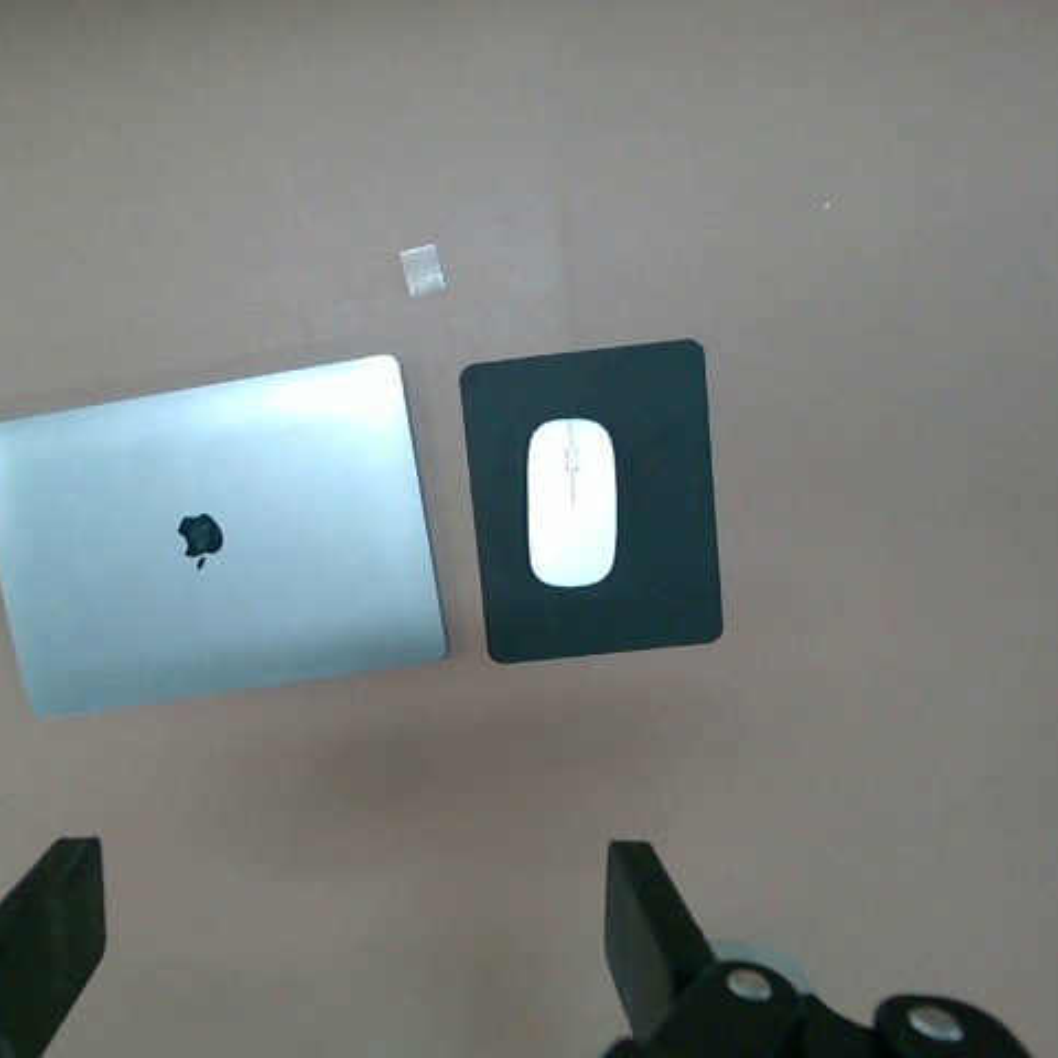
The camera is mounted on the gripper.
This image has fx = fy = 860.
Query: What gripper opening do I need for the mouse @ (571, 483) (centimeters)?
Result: Roughly 6.0 cm
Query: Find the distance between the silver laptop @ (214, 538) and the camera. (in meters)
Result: Roughly 0.583 m
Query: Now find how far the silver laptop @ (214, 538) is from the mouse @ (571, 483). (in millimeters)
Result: Roughly 246 mm
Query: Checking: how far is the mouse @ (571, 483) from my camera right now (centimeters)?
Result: Roughly 57.9 cm
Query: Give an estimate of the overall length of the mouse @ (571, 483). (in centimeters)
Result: Roughly 11.4 cm
